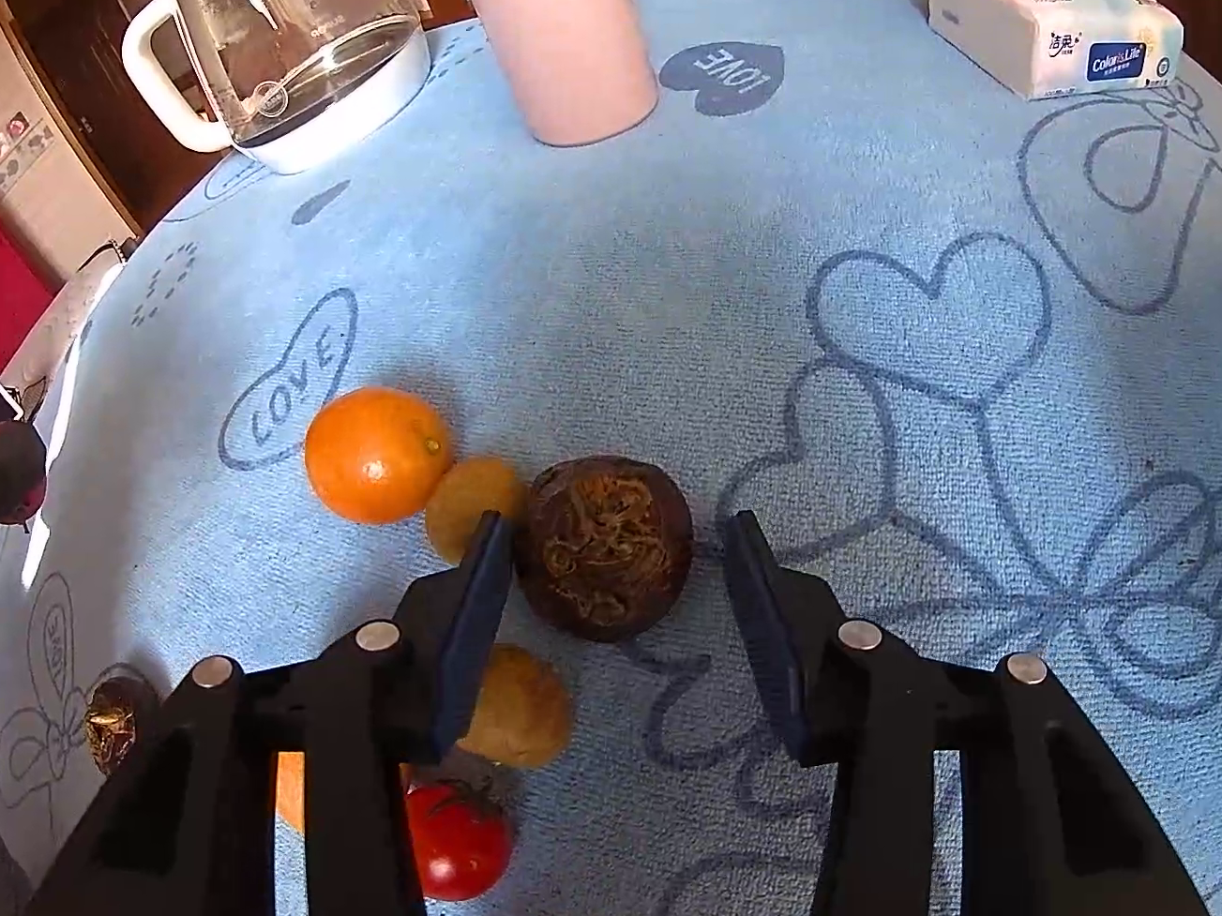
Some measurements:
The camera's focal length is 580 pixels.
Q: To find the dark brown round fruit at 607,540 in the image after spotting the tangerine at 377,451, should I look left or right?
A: Right.
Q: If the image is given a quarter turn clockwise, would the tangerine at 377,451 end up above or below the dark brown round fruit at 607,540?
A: Above.
